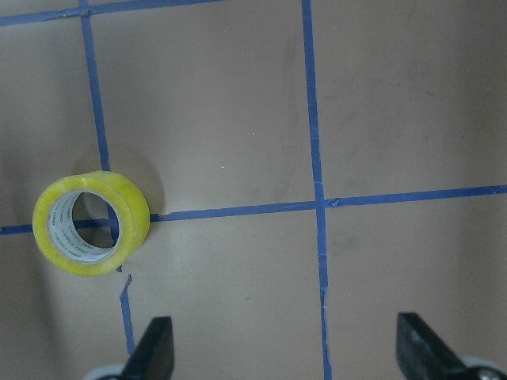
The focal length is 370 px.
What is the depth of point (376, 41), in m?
0.40
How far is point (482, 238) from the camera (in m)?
0.43
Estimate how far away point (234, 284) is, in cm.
45.1
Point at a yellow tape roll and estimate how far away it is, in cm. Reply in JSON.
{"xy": [60, 243], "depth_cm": 41.0}
